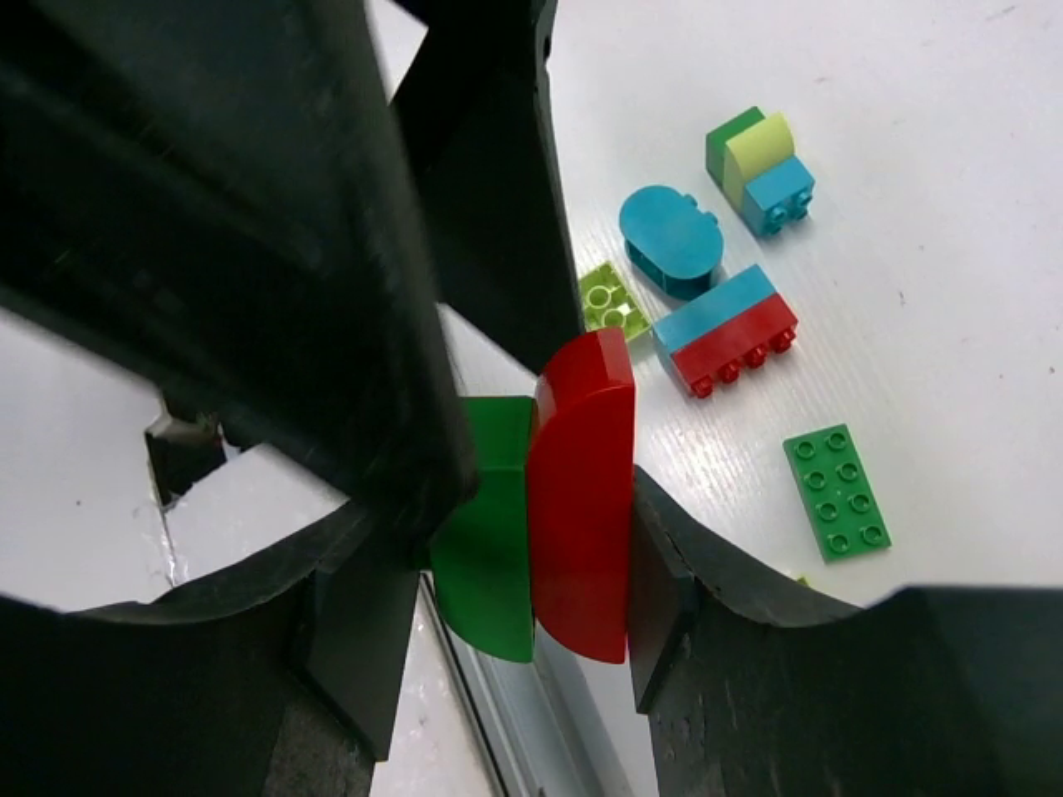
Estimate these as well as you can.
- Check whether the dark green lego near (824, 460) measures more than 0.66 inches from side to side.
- Yes
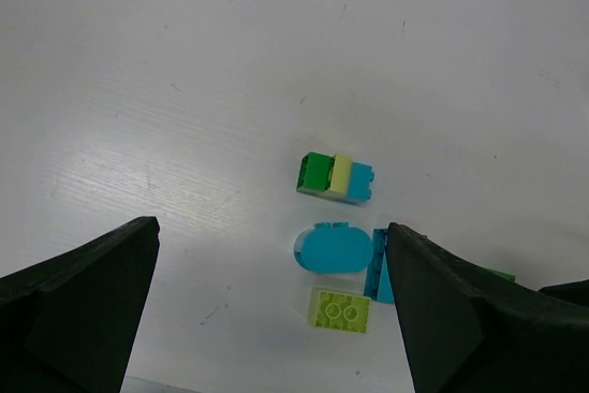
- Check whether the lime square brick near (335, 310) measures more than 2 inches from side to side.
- No
